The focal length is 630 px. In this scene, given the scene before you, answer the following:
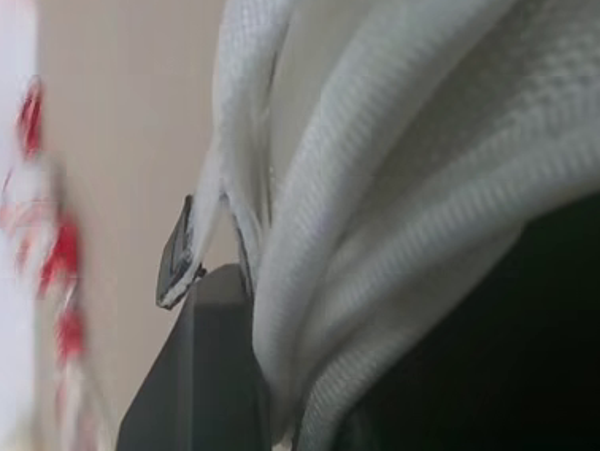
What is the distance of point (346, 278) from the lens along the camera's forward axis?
0.062m

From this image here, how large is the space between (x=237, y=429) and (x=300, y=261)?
1.7 cm

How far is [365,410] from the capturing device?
0.062m

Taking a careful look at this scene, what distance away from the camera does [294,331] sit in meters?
0.065

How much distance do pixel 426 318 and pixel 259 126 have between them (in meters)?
0.027

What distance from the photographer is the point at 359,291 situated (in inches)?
2.44

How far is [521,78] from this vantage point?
0.189 feet

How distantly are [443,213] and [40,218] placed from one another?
17.20 inches

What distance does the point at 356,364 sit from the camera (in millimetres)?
63

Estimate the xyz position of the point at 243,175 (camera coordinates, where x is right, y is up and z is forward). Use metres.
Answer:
(-0.006, 0.006, 0.071)

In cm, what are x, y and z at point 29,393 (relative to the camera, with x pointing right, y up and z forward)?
(-26.1, -16.2, 57.0)

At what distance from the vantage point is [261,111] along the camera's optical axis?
0.223ft

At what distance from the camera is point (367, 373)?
0.063m

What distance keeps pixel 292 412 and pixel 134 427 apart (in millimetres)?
17

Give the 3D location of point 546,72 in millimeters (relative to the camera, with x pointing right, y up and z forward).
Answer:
(21, 13, 58)

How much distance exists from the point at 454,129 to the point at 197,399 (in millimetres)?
35

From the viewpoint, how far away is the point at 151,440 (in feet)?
0.199
